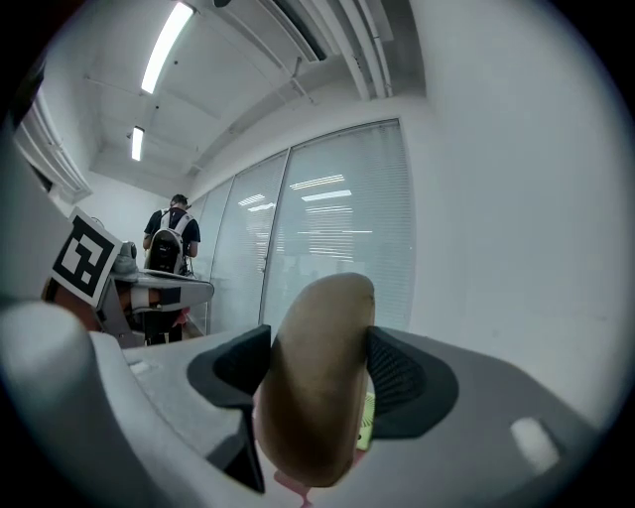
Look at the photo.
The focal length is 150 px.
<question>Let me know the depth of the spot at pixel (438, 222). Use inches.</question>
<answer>Approx. 26.5 inches.</answer>
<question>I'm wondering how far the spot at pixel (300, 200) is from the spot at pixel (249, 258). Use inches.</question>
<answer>Approx. 28.6 inches.</answer>
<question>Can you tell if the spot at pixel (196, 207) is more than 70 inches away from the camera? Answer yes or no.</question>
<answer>Yes.</answer>
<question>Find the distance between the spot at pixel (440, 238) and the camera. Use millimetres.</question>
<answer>Approx. 657 millimetres.</answer>
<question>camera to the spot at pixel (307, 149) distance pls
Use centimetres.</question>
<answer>Approx. 130.0 centimetres.</answer>
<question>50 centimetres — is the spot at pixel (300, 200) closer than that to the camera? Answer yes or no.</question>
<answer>No.</answer>
